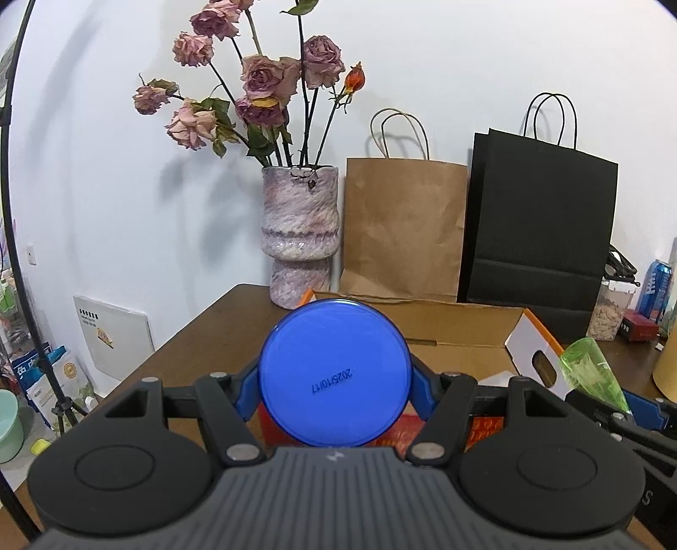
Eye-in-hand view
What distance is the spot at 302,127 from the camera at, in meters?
0.531
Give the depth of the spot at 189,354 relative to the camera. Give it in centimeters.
39.2
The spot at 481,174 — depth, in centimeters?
44.4
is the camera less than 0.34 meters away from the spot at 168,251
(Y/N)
N
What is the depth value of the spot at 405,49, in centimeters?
44.3
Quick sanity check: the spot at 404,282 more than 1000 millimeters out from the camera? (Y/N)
N
